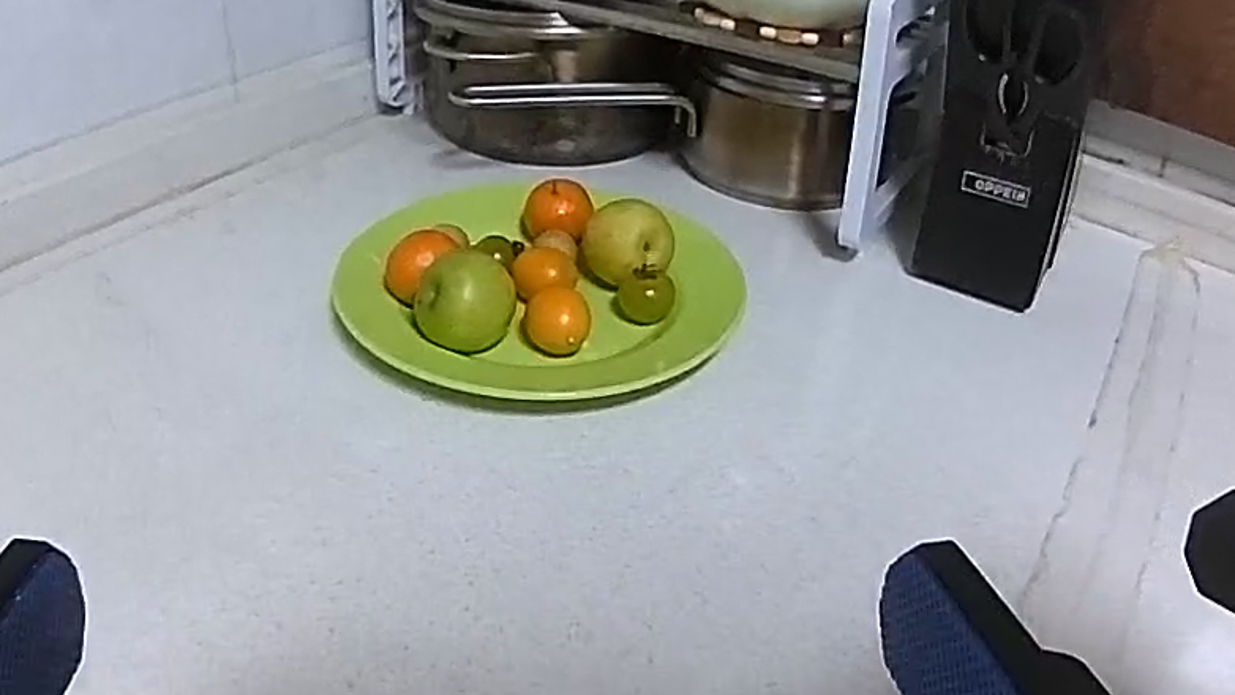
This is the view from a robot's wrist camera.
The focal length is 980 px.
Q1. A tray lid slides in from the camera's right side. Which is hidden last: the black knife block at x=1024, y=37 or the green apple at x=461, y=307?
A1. the green apple

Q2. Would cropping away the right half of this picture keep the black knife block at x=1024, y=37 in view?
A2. no

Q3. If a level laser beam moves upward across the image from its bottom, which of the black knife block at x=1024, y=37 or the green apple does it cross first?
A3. the green apple

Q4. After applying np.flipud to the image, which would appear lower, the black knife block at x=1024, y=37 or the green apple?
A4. the black knife block

